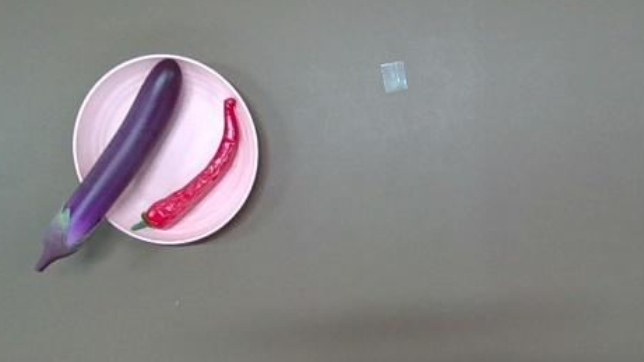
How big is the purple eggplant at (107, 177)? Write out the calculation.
Actual span ≈ 24.0 cm
Edges: (51, 263), (180, 67)
Span in the image = √((180 − 51)² + (263 − 67)²) = 235 px
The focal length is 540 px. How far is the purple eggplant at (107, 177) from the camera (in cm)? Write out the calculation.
Distance = focal length × actual span / span in the image = 540 × 24.0 / 235 = 55.1 cm
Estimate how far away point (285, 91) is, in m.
0.584
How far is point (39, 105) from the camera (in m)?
0.593
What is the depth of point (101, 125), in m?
0.583
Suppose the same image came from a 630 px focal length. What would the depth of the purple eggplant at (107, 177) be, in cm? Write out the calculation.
Distance = focal length × actual span / span in the image = 630 × 24.0 / 235 = 64.3 cm
